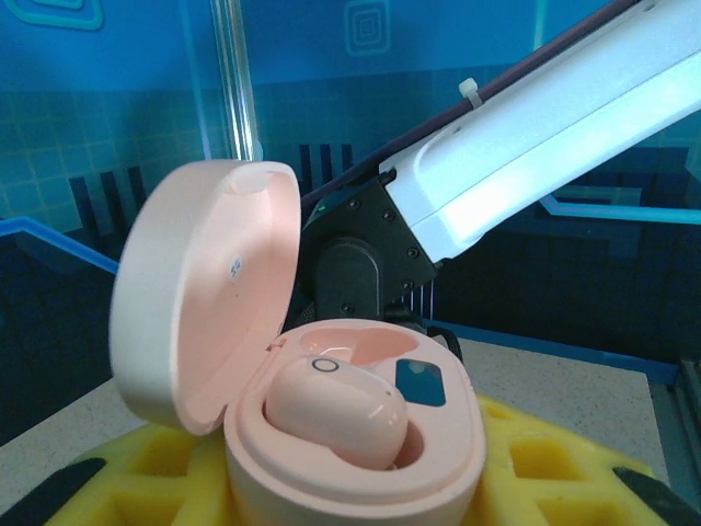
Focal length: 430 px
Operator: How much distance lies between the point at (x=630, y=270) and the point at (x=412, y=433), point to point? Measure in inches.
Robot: 25.2
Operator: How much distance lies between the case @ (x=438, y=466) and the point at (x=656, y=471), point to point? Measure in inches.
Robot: 19.8
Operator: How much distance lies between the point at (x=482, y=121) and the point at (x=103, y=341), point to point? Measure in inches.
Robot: 24.6
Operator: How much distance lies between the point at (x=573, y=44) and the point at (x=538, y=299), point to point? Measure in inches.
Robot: 20.6
